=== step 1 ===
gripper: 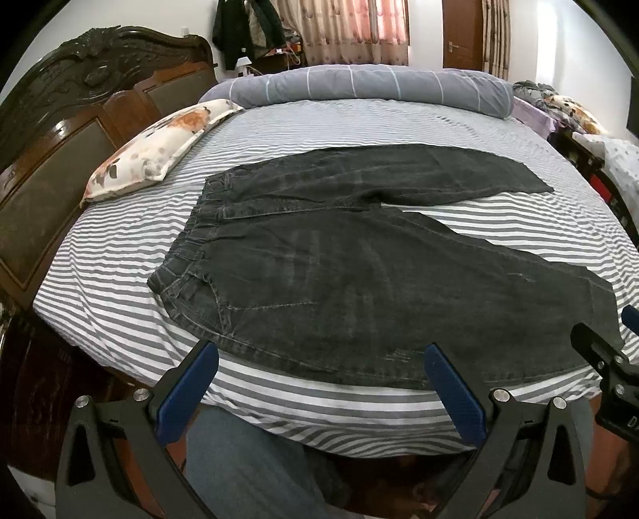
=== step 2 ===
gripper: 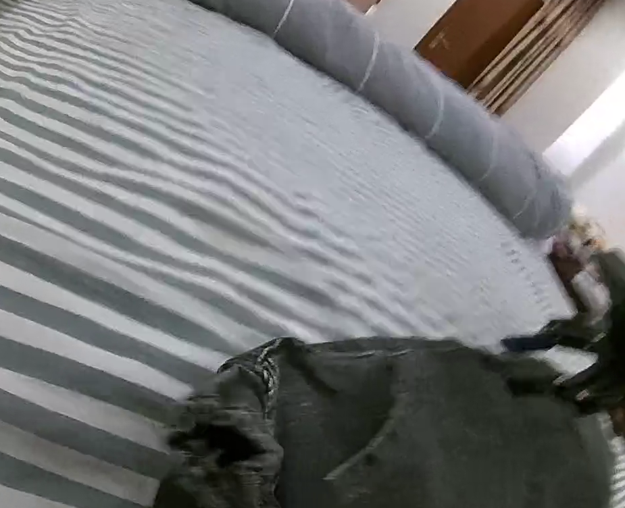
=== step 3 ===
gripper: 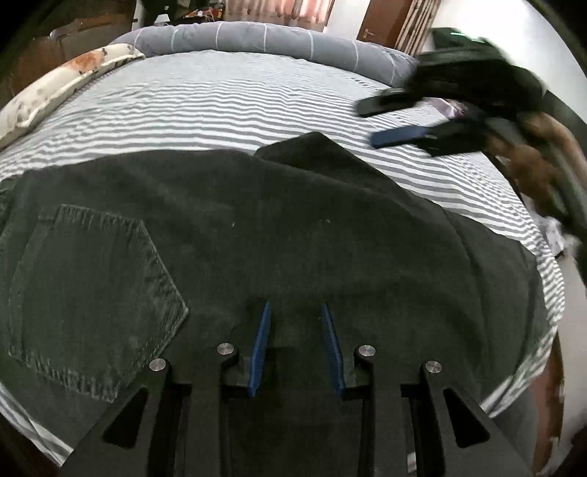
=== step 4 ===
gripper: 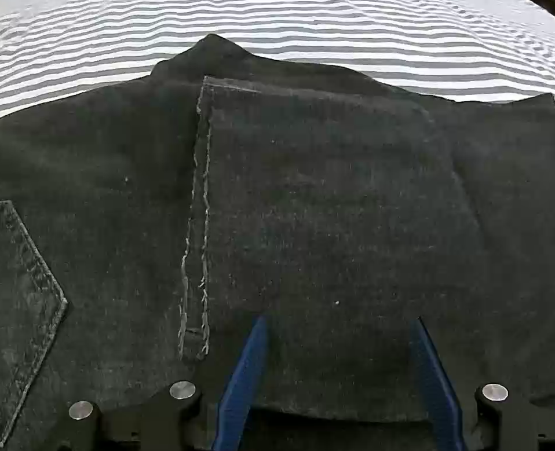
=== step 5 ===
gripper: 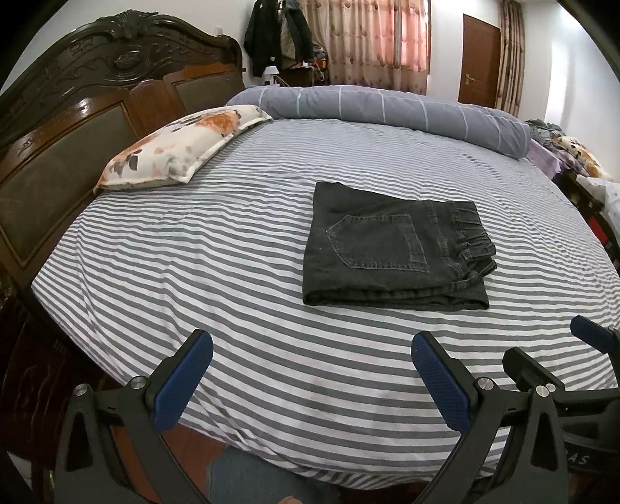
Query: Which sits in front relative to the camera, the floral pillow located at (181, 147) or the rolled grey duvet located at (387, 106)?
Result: the floral pillow
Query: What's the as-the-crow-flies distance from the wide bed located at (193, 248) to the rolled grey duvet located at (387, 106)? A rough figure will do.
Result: about 96 centimeters
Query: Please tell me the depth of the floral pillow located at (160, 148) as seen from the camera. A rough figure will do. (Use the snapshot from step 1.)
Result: about 49 centimeters
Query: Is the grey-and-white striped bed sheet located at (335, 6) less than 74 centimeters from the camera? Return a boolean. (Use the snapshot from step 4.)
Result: true
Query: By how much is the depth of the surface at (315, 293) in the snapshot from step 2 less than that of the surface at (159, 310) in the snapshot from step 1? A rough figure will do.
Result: 6 centimeters
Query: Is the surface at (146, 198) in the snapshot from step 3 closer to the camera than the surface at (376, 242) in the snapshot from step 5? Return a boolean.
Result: true
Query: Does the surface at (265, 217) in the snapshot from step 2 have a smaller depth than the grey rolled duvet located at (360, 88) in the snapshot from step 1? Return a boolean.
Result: true
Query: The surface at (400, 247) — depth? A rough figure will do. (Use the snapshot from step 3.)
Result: about 14 centimeters
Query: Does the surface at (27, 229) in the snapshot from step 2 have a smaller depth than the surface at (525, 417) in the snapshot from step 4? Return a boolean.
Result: false
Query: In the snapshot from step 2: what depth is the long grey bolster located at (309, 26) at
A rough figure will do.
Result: about 68 centimeters
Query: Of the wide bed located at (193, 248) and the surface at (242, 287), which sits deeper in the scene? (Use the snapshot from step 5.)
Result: the wide bed located at (193, 248)
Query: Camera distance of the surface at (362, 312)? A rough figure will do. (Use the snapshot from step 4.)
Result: about 13 centimeters
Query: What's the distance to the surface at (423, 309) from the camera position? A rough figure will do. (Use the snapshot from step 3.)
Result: about 12 centimeters
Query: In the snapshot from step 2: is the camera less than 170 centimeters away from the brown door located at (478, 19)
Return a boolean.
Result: false
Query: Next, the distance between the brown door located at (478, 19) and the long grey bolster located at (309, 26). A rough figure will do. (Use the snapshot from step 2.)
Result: about 323 centimeters
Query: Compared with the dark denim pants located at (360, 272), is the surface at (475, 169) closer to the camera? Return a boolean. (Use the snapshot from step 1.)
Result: false
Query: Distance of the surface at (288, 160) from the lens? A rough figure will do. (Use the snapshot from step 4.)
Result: about 16 centimeters
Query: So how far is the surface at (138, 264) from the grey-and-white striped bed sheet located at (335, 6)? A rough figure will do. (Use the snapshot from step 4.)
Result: about 32 centimeters
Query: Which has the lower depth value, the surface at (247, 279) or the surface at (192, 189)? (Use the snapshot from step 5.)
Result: the surface at (247, 279)
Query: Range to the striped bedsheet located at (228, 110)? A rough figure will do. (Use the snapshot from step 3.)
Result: about 22 centimeters
